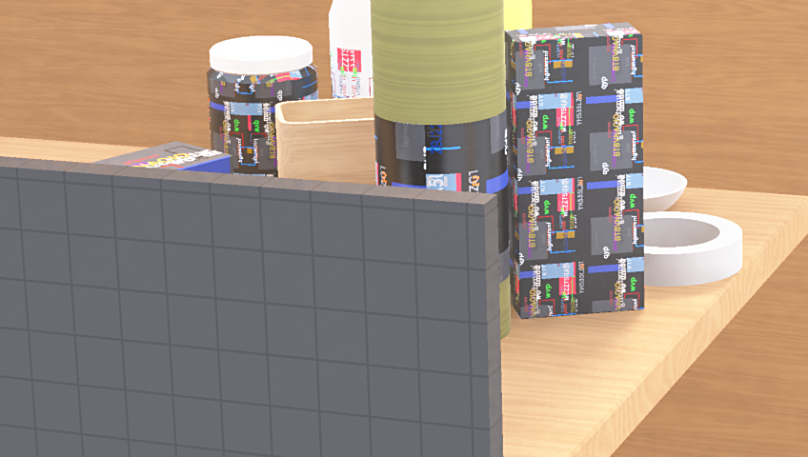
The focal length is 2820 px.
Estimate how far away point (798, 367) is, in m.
2.558
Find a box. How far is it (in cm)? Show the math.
Position in the image: (575, 169)
Edge pixels: (573, 26), (579, 313)
Size in the image = sqrt((579 - 573)**2 + (313 - 26)**2) = 287 px
Actual size ~ 19.8 cm
Distance from the camera = focal length * actual size / size in the image = 2820 * 19.8 / 287 = 194.6 cm
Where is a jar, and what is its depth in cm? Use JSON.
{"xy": [254, 96], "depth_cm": 224.4}
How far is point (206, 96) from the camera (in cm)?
270.8
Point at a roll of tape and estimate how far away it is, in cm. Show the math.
Position in the image: (690, 248)
Edge pixels: (644, 248), (741, 248)
Size in the image = 741 - 644 = 97 px
Actual size ~ 7.2 cm
Distance from the camera = focal length * actual size / size in the image = 2820 * 7.2 / 97 = 209.3 cm
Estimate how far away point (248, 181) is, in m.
1.534
